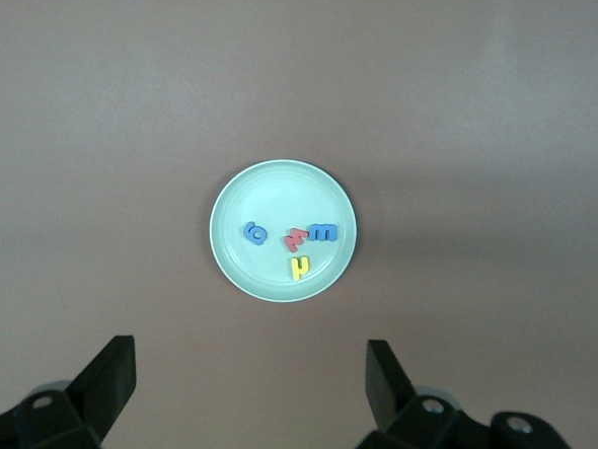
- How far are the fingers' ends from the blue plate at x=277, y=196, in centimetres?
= 39.2
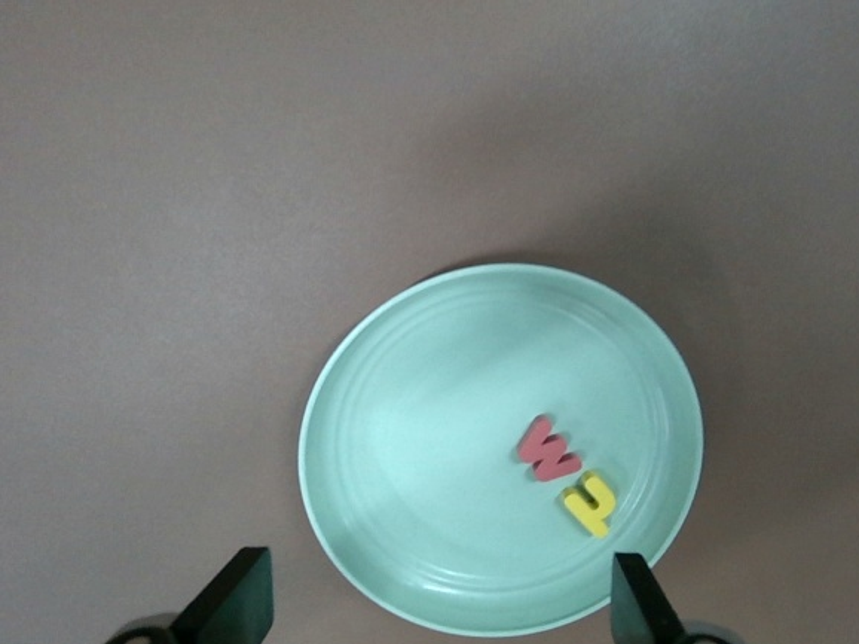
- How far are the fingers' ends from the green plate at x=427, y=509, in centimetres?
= 14.9
